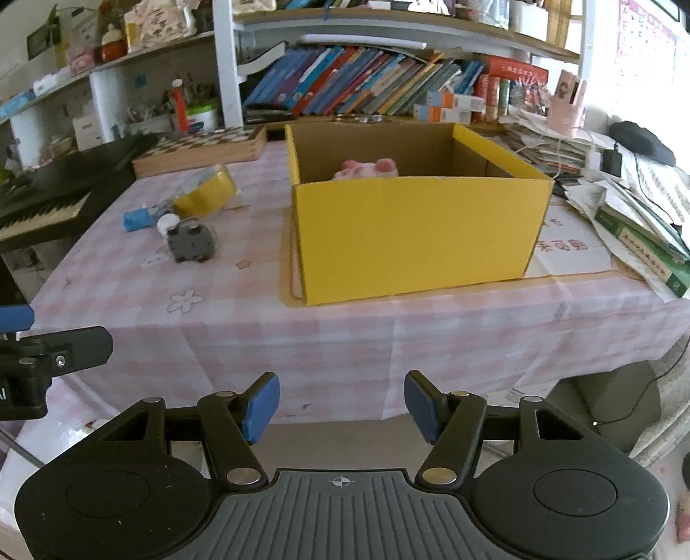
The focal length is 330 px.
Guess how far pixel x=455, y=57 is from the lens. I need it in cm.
73.8 cm.
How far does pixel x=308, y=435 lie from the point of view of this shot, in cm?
93.3 cm.
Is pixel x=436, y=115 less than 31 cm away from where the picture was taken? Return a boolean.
False
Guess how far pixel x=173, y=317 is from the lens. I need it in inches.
11.4 in.
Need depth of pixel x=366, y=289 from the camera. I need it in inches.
11.8 in.
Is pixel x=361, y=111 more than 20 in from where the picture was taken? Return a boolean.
True
